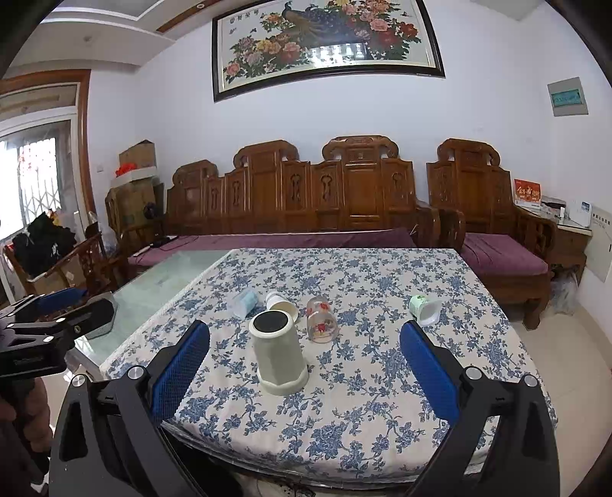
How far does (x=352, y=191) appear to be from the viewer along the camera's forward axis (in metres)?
1.526

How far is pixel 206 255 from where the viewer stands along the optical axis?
3.470 ft

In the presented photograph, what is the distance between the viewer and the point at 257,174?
1686 mm

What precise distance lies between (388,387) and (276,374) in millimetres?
194

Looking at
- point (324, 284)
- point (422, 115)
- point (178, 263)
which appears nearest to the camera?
point (324, 284)

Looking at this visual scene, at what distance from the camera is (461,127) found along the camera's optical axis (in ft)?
3.925

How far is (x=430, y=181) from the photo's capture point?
1.377 metres

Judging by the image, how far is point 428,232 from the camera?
1.012 meters

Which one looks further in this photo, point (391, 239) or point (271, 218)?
point (271, 218)

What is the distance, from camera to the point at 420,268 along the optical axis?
2.398ft

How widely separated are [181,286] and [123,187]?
65.03 inches

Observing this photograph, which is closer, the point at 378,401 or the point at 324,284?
the point at 378,401

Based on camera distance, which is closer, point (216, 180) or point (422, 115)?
point (422, 115)

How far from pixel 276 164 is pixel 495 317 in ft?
5.292

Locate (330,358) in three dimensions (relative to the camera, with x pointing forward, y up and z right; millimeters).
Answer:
(431, -198, 50)

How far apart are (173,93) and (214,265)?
2014 millimetres

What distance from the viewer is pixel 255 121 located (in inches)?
62.34

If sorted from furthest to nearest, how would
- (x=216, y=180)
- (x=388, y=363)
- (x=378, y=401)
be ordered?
(x=216, y=180) > (x=388, y=363) > (x=378, y=401)

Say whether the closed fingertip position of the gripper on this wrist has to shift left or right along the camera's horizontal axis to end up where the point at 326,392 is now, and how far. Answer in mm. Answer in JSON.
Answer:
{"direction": "right", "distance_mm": 37}

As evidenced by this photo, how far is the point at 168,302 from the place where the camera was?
670 millimetres

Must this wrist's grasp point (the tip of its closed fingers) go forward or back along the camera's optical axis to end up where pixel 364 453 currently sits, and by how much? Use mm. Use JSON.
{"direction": "forward", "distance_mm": 107}

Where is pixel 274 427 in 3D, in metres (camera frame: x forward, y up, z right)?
(0.296, -0.264, -0.047)

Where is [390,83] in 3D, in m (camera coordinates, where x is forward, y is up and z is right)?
(1.234, 1.223, 0.601)

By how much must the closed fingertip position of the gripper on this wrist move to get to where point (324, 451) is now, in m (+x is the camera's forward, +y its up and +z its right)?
(0.121, -0.239, 0.027)

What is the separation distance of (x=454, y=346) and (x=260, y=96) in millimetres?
1925

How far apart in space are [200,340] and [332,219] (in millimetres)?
1533

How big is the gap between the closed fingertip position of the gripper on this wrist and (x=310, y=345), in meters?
0.374
